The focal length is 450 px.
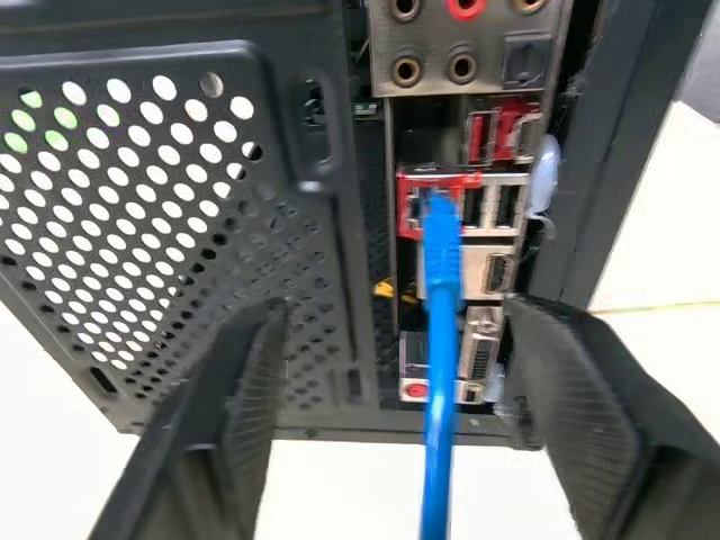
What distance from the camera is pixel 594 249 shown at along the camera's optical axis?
121 millimetres

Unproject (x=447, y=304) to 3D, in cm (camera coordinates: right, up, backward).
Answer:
(1.9, -0.7, -9.0)

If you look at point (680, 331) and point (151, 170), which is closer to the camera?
point (151, 170)

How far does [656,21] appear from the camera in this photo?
85 millimetres

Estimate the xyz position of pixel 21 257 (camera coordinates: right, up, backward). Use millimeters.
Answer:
(-102, 4, -134)

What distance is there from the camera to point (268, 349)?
0.08 metres

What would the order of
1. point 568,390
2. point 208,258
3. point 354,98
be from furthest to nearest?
1. point 208,258
2. point 354,98
3. point 568,390

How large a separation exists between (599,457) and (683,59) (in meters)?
0.08

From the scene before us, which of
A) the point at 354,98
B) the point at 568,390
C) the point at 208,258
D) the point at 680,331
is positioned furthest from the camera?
the point at 680,331

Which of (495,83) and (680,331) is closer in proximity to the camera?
(495,83)

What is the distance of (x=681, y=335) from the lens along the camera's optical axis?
217 millimetres

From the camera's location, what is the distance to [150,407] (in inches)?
7.38

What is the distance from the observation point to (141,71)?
0.10m

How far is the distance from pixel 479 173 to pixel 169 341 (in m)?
0.12

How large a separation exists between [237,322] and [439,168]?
0.06 m

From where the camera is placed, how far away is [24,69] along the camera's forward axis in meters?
0.10

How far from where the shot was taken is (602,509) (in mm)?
67

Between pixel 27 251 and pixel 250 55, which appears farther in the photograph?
pixel 27 251

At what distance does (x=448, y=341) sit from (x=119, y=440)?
19.9 centimetres

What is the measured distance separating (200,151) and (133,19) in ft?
0.10

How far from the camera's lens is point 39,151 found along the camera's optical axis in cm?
10.9

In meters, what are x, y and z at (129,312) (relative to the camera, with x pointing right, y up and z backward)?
(-0.075, -0.014, -0.148)

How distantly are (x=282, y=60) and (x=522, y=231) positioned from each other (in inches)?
2.86
